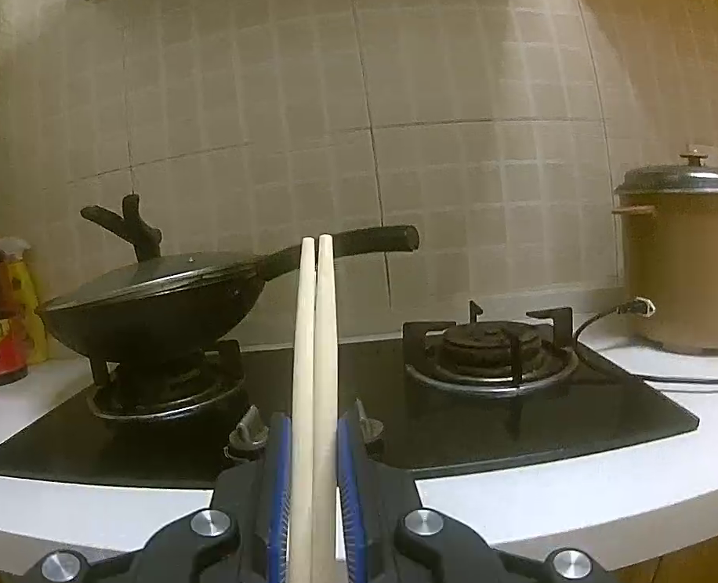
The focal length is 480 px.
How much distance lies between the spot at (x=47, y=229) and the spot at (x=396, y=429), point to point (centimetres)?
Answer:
82.2 cm
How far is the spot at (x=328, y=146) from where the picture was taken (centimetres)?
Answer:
81.8 cm
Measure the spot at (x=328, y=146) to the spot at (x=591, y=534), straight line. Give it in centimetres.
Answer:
72.0 cm
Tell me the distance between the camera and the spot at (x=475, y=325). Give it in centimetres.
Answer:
61.5 cm
